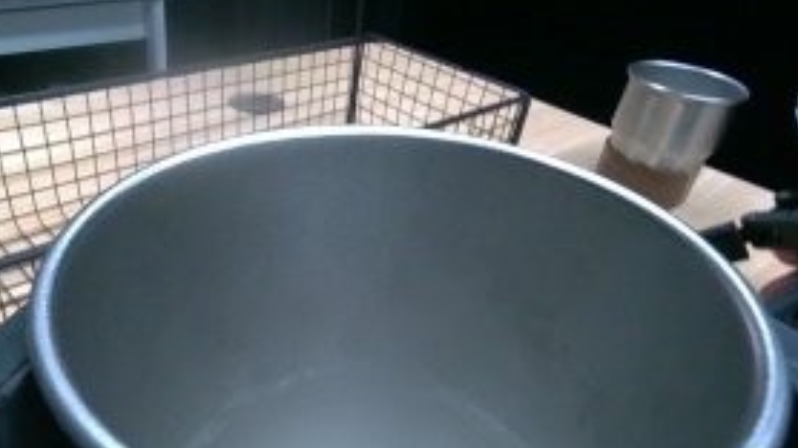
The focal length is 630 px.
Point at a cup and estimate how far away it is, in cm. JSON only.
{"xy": [678, 104], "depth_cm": 39.9}
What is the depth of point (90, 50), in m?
2.151
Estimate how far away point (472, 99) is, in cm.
58.9
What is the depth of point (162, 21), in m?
1.869
